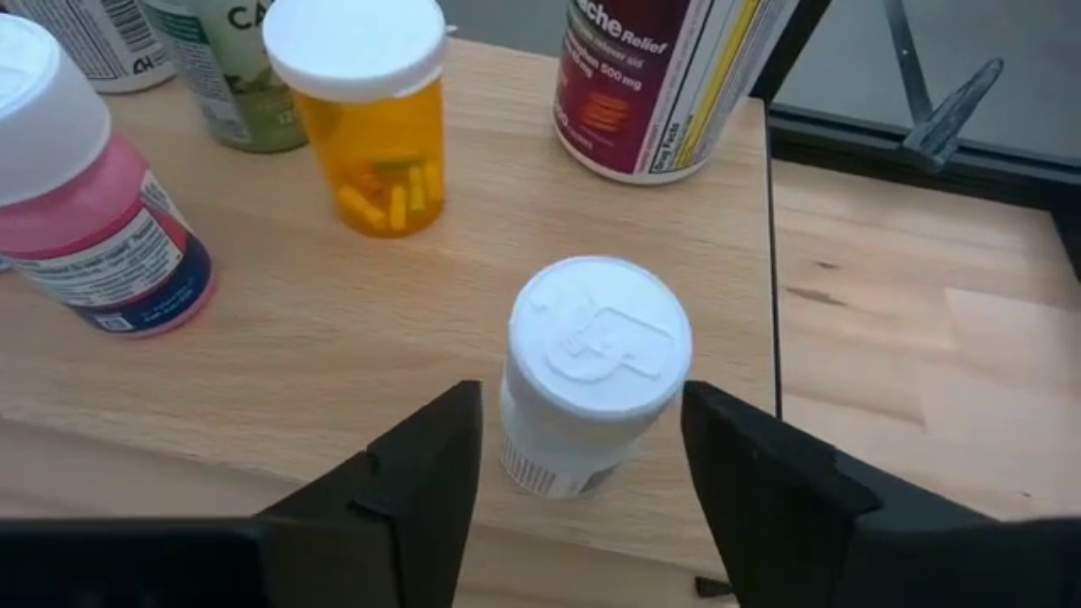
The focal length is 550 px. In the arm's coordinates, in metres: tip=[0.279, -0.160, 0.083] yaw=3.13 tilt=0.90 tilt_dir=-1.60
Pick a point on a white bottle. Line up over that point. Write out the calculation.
White bottle: pixel (590, 372)
Going straight down, the gripper lands at: (592, 401)
Gap right in the image ~ -0.002 m
Gap up in the image ~ -0.002 m
Image right, in the arm's axes = (cos(yaw), sin(yaw)) = (cos(3.13), sin(3.13)) = (-1.000, 0.012)
Image up, in the arm's axes = (-sin(yaw), cos(yaw)) = (-0.012, -1.000)
Move = gap right * image right + gap up * image up = -0.002 * (-1.000, 0.012) + (-0.002) * (-0.012, -1.000) = (0.002, 0.002) m
Goal = tip + move = (0.279, -0.160) + (0.002, 0.002) = (0.281, -0.158) m
Distance to move = sqrt(0.002**2 + 0.002**2) = 0.003 m
Already lined up (within 0.02 m)? 0.003 < 0.02, so yes
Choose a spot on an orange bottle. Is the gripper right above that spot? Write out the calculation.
Orange bottle: pixel (375, 125)
Going straight down, the gripper lands at: (592, 401)
Gap right in the image ~ -0.054 m
Gap up in the image ~ 0.074 m
Image right, in the arm's axes = (cos(yaw), sin(yaw)) = (cos(3.13), sin(3.13)) = (-1.000, 0.012)
Image up, in the arm's axes = (-sin(yaw), cos(yaw)) = (-0.012, -1.000)
Move = gap right * image right + gap up * image up = -0.054 * (-1.000, 0.012) + 0.074 * (-0.012, -1.000) = (0.053, -0.075) m
Goal = tip + move = (0.279, -0.160) + (0.053, -0.075) = (0.332, -0.235) m
Distance to move = sqrt(0.053**2 + (-0.075)**2) = 0.092 m
Lined up (within 0.02 m)? 0.092 >= 0.02, so no
